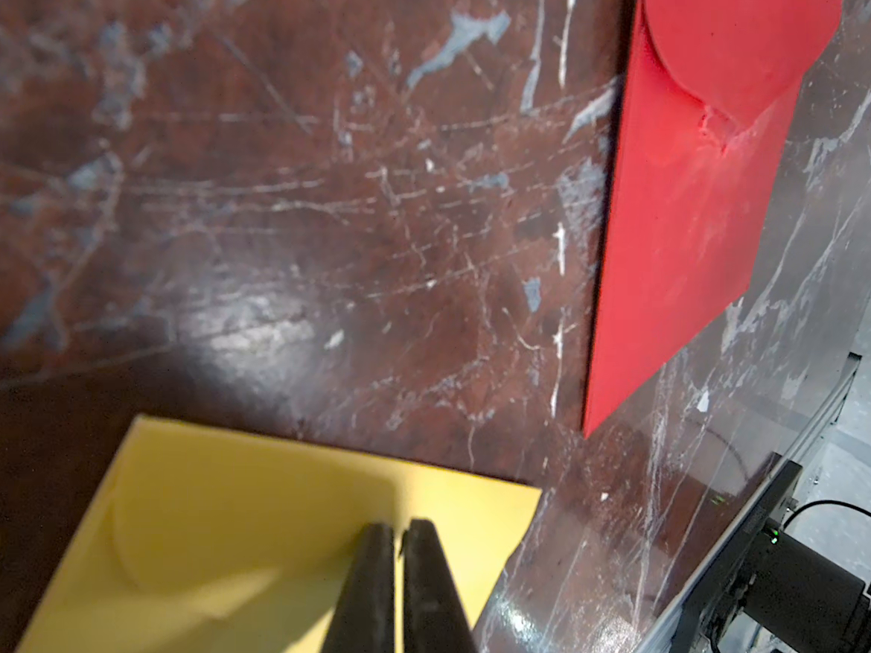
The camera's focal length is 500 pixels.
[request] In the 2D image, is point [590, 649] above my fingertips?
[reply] no
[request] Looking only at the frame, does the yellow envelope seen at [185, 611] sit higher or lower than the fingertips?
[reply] lower
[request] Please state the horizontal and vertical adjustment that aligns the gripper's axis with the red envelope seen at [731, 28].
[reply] right: 3.1 in; up: 3.2 in
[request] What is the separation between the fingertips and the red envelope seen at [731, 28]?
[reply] 5.2 in
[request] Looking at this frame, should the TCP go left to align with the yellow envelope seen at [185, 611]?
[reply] yes
